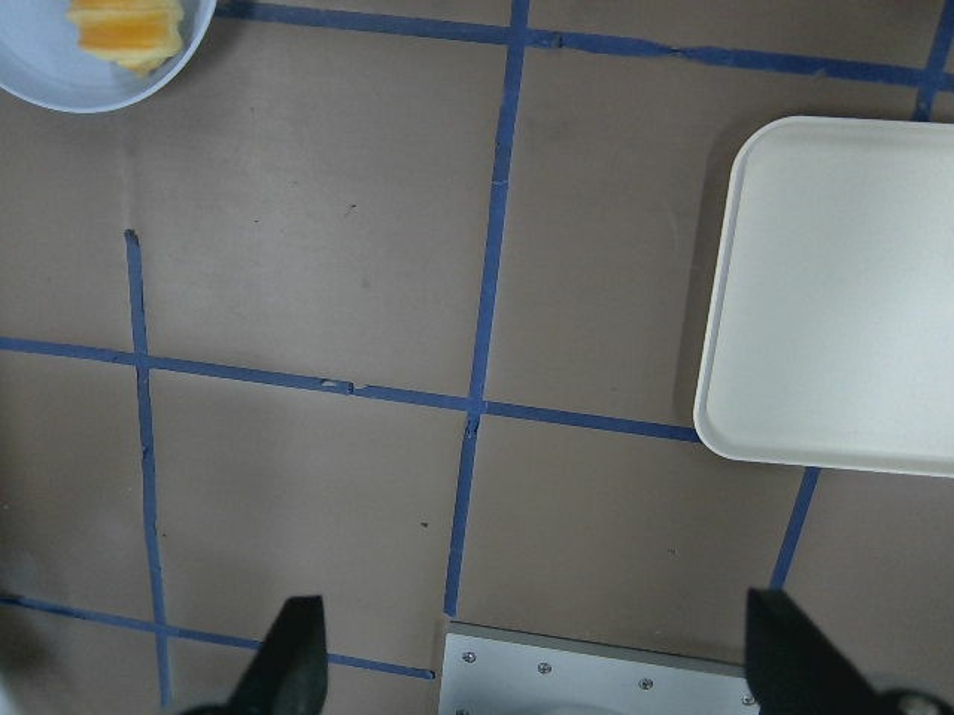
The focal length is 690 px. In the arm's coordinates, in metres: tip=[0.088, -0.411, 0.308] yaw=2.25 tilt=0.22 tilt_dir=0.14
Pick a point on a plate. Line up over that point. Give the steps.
Plate: pixel (826, 371)
Where the gripper would land: (552, 313)
Gap right in the picture ≈ 0.179 m
Gap up in the picture ≈ -0.038 m
Picture right, in the arm's axes = (cos(yaw), sin(yaw)) = (cos(2.25), sin(2.25)) = (-0.628, 0.778)
Picture up, in the arm's axes = (-sin(yaw), cos(yaw)) = (-0.778, -0.628)
Move = gap right × picture right + gap up × picture up = 0.179 × (-0.628, 0.778) + (-0.038) × (-0.778, -0.628) = (-0.083, 0.163) m
Goal = tip + move = (0.088, -0.411) + (-0.083, 0.163) = (0.005, -0.248) m
Length of the move = √((-0.083)² + 0.163²) = 0.183 m
Lined up before the move (within 0.02 m)? 0.183 ≥ 0.02, so no
